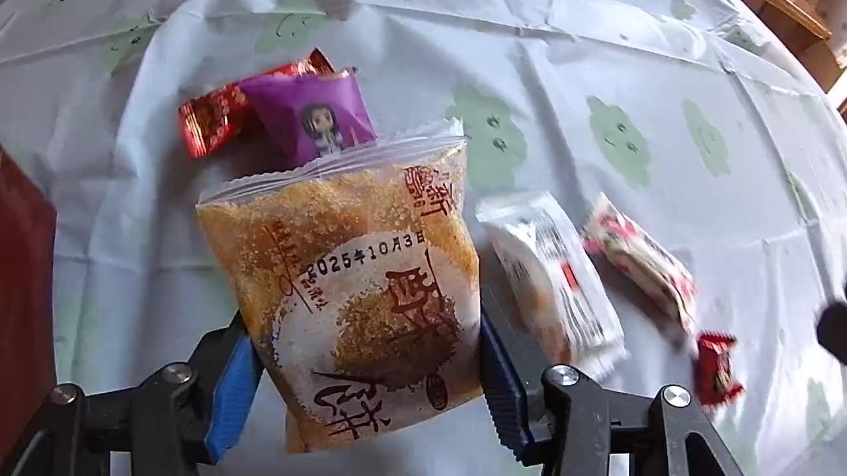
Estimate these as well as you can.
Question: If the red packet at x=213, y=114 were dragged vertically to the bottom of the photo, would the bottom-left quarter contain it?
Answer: yes

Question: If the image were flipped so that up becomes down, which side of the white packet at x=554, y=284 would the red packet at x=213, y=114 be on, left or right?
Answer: left

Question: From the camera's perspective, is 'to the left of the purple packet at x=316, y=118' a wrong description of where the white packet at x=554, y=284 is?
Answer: yes

